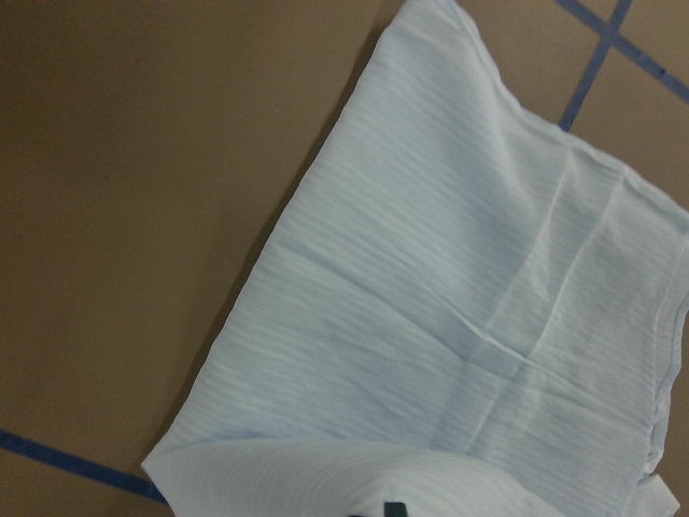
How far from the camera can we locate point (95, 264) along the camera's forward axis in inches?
11.28

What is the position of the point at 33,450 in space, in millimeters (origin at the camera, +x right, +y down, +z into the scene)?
(-180, 109, 288)

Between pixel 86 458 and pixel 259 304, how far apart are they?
5.37 inches

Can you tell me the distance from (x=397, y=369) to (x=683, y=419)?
24.4cm

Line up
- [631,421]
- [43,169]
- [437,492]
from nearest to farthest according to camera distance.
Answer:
[437,492] → [43,169] → [631,421]

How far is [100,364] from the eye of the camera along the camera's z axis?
29.3 cm

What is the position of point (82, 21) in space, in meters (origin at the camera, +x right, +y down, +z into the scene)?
(-0.143, -0.131, 0.271)

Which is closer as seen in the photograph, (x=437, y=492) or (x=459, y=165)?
(x=437, y=492)

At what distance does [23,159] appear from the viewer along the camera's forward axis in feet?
0.891

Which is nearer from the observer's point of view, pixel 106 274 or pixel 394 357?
pixel 106 274

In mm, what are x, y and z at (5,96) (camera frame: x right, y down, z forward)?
(-182, -88, 267)

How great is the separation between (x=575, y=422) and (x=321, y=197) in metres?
0.245

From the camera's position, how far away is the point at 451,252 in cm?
32.9

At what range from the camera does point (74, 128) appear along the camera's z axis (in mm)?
276

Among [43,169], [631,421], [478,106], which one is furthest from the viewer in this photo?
[631,421]

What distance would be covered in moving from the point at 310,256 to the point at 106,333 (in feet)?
0.417

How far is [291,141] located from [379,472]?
7.66 inches

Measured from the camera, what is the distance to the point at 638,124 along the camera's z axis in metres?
0.351

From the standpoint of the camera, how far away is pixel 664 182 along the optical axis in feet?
1.178

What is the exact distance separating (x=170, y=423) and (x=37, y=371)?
0.081m

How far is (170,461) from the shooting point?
0.893 feet

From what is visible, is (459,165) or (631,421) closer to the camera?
(459,165)

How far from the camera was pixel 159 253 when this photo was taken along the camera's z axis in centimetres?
29.4
